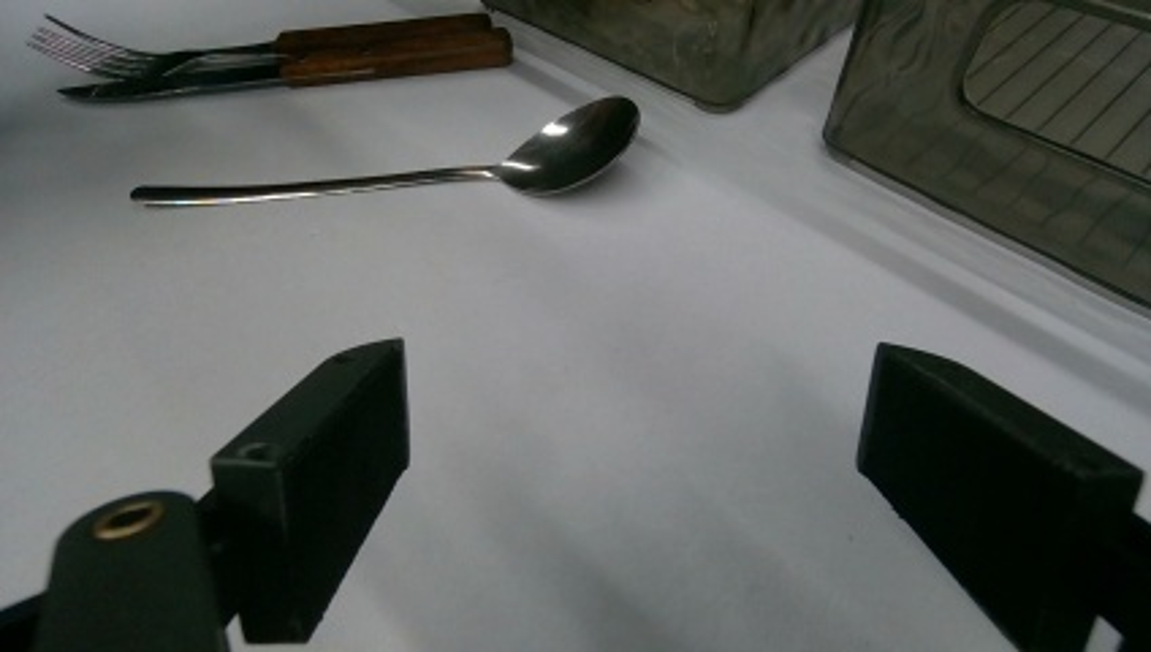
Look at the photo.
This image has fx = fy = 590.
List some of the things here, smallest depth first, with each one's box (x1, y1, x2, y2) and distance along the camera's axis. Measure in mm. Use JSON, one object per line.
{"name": "silver metal spoon", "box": [130, 98, 641, 206], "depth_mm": 190}
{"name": "knife with wooden handle", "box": [60, 27, 513, 103], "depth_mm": 241}
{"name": "fork with wooden handle", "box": [27, 14, 491, 79], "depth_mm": 293}

